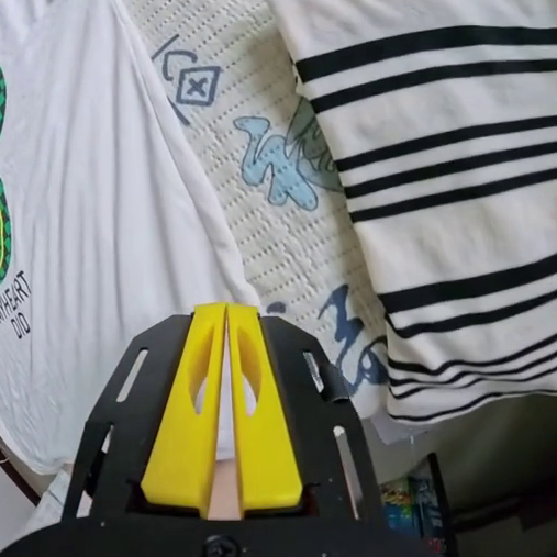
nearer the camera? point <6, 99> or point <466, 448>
point <6, 99>
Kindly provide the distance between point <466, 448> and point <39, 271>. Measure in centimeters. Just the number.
92.0
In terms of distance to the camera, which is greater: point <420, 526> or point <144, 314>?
point <420, 526>
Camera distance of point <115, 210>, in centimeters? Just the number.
18.1
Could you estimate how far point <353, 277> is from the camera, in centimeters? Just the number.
17.3
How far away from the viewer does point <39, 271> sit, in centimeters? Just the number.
20.9
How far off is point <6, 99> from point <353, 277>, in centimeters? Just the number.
30.9
